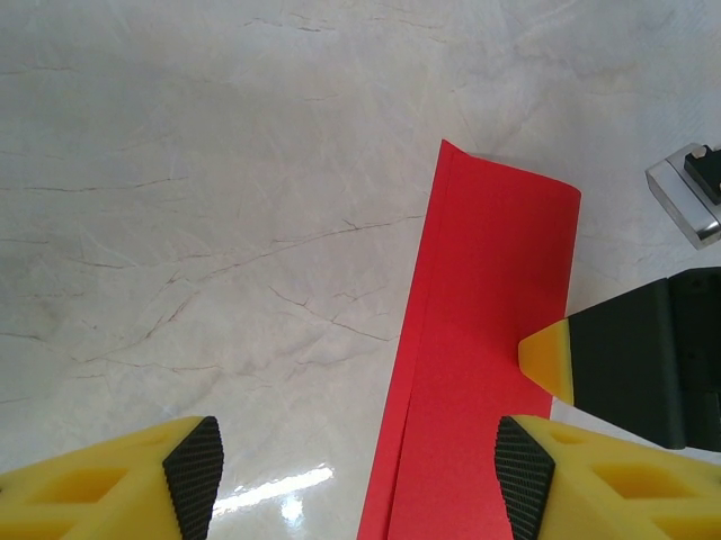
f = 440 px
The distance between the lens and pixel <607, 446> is 7 cm.
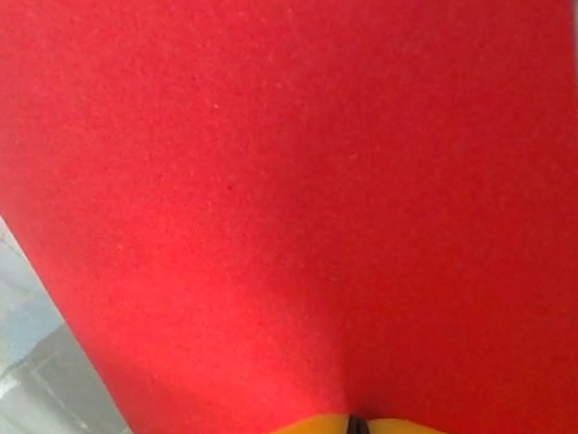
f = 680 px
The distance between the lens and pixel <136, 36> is 7 cm.
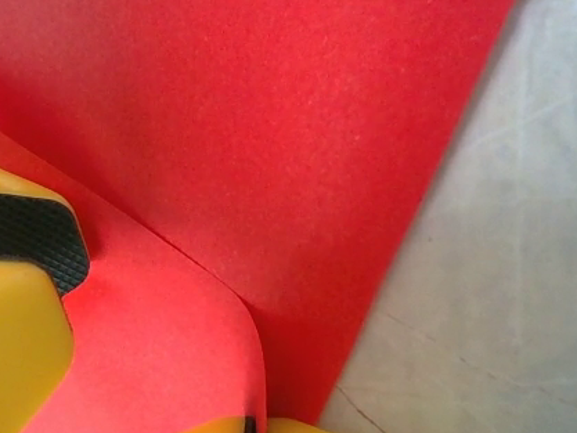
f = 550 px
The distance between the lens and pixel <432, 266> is 7 cm.
